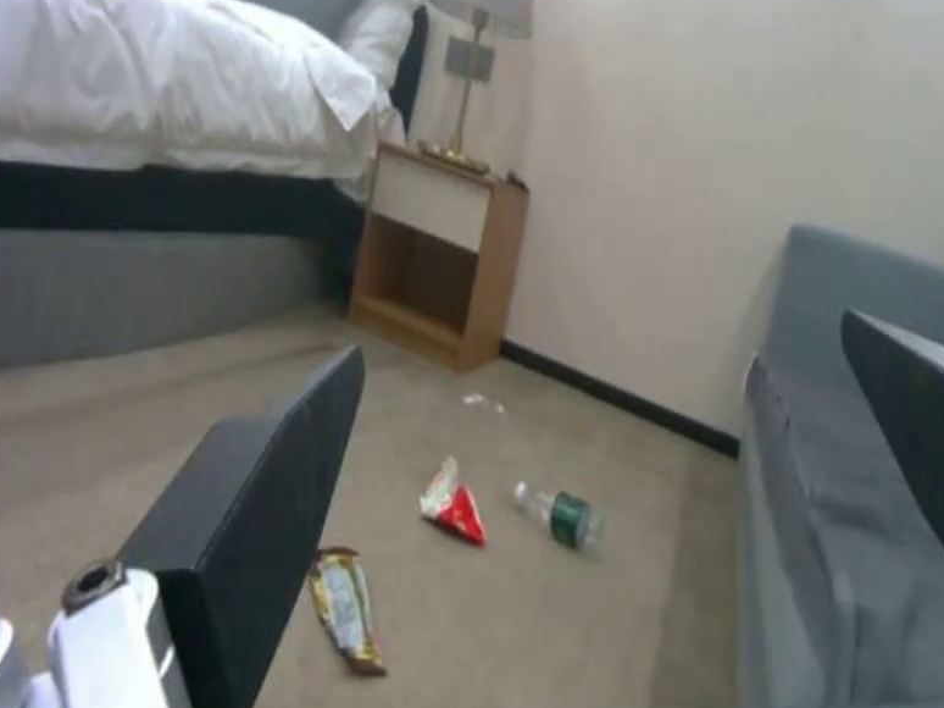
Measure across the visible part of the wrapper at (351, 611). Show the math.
Actual span: about 6.3 cm
Edges: (318, 619), (370, 608)
Span in the image = sqrt((370 - 318)^2 + (619 - 608)^2) = 53 px
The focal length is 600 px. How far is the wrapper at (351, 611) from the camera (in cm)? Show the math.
Distance = focal length * actual span / span in the image = 600 * 6.3 / 53 = 71.3 cm
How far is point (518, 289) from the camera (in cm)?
206.0
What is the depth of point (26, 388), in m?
0.981
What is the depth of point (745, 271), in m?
1.862
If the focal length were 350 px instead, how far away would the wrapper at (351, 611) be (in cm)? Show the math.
Distance = focal length * actual span / span in the image = 350 * 6.3 / 53 = 41.6 cm
